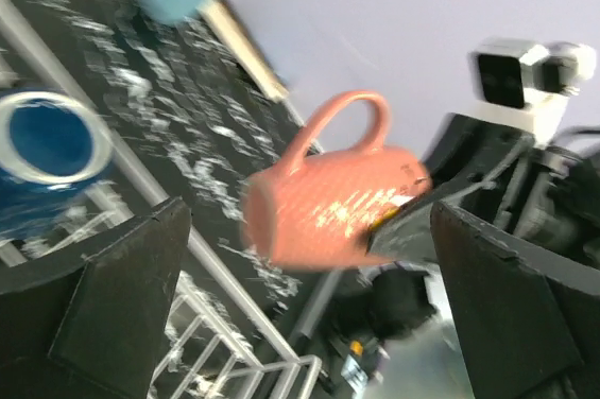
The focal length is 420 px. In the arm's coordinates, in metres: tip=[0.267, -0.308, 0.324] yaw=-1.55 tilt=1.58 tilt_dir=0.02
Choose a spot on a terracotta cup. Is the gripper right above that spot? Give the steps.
Terracotta cup: pixel (311, 206)
Going straight down, the gripper lands at: (14, 363)
Gap right in the image ≈ 0.048 m
Gap up in the image ≈ 0.045 m
Image right, in the arm's axes = (cos(yaw), sin(yaw)) = (cos(-1.55), sin(-1.55)) = (0.021, -1.000)
Image up, in the arm's axes = (-sin(yaw), cos(yaw)) = (1.000, 0.021)
Move = gap right × image right + gap up × image up = 0.048 × (0.021, -1.000) + 0.045 × (1.000, 0.021) = (0.046, -0.047) m
Target = tip + move = (0.267, -0.308) + (0.046, -0.047) = (0.313, -0.355) m
Length of the move = √(0.046² + (-0.047)²) = 0.066 m
Lined up (within 0.02 m)? 0.066 ≥ 0.02, so no
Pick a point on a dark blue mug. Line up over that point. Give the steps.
Dark blue mug: pixel (43, 144)
Going straight down, the gripper lands at: (14, 363)
Gap right in the image ≈ -0.068 m (measured parallel to the ground, though from here the point appears right of the landing spot)
Gap up in the image ≈ 0.098 m
Image right, in the arm's axes = (cos(yaw), sin(yaw)) = (cos(-1.55), sin(-1.55)) = (0.021, -1.000)
Image up, in the arm's axes = (-sin(yaw), cos(yaw)) = (1.000, 0.021)
Move = gap right × image right + gap up × image up = -0.068 × (0.021, -1.000) + 0.098 × (1.000, 0.021) = (0.097, 0.070) m
Target = tip + move = (0.267, -0.308) + (0.097, 0.070) = (0.364, -0.238) m
Length of the move = √(0.097² + 0.070²) = 0.120 m
Lined up already (within 0.02 m)? 0.120 ≥ 0.02, so no
